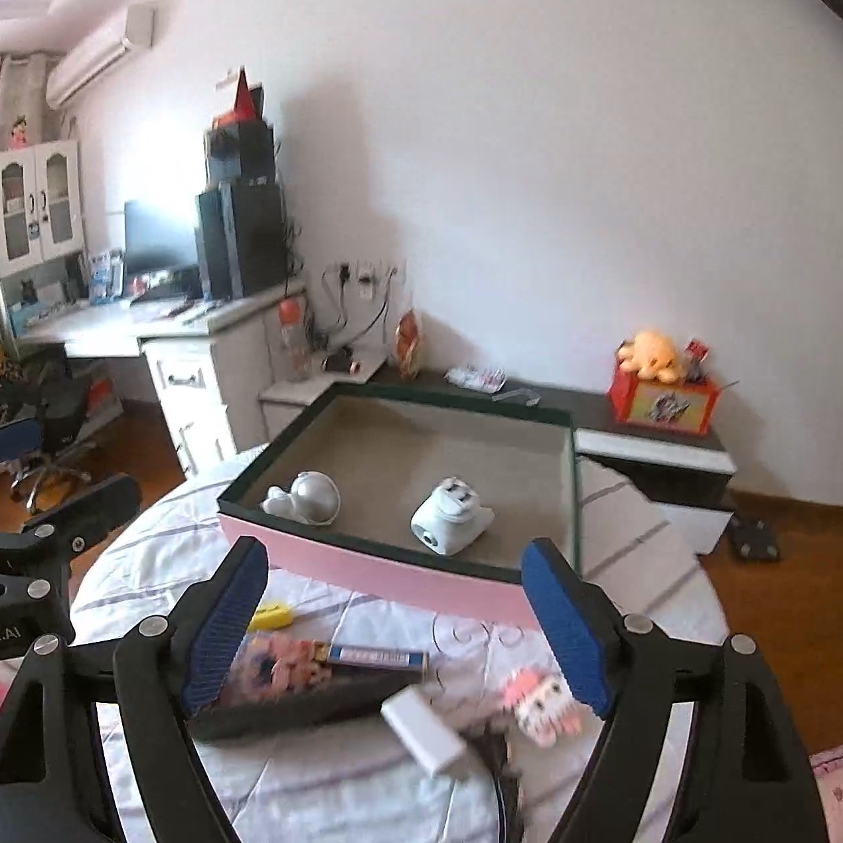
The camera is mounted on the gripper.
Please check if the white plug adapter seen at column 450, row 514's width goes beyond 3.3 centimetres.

Yes

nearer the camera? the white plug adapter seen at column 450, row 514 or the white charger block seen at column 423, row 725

The white charger block

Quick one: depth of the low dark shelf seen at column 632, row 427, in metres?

1.053 metres

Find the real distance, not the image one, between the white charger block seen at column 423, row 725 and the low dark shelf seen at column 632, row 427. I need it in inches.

44.4 inches

